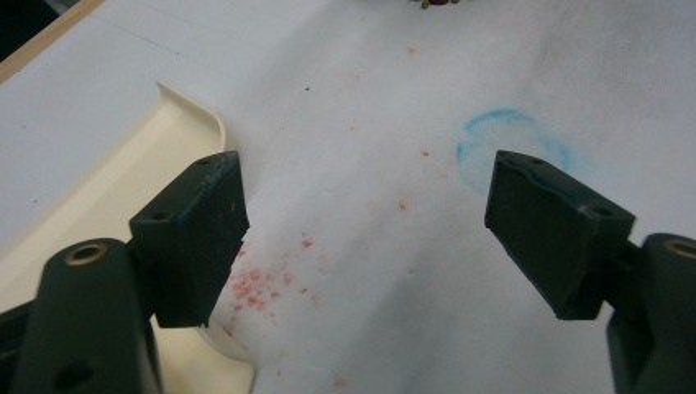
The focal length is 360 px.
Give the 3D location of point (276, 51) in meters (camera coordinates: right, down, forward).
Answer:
(-0.047, -0.096, 0.234)

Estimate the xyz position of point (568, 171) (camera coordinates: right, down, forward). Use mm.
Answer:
(92, -11, 147)

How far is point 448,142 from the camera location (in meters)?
0.169

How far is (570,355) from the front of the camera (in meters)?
0.118

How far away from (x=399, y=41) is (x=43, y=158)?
9.87 inches

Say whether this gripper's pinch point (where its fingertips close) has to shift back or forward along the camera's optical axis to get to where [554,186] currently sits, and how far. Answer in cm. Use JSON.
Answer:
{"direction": "back", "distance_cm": 2.7}

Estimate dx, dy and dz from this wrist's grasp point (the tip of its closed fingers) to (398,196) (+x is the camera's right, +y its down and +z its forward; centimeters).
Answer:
(1.8, 0.4, 5.4)

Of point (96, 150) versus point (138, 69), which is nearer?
point (96, 150)

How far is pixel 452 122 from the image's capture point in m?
0.173

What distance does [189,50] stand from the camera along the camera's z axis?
0.858 ft

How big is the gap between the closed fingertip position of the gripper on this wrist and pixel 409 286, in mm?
56

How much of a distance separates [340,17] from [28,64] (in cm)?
28.9

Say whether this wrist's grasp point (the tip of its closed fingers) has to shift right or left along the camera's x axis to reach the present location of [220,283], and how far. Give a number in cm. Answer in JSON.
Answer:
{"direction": "left", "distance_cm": 3.8}

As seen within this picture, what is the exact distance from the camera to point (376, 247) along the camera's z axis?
15.3 centimetres

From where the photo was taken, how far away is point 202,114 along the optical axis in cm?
20.0

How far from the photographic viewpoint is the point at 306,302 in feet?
0.488

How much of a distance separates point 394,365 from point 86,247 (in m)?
0.104

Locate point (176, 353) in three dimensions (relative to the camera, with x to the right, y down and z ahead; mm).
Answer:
(-73, 66, 150)

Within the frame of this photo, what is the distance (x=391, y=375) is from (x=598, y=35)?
0.188 m

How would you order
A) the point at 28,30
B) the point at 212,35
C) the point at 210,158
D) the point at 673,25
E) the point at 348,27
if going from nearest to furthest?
1. the point at 210,158
2. the point at 673,25
3. the point at 348,27
4. the point at 212,35
5. the point at 28,30

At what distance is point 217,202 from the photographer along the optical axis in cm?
9.3

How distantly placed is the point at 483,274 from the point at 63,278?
0.419ft

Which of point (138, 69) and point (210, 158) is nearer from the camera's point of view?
point (210, 158)

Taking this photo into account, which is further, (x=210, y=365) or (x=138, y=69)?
(x=138, y=69)

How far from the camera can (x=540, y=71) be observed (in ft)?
0.572

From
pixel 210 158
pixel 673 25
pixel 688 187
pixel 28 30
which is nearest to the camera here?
pixel 210 158

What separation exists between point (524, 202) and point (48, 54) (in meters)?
0.404
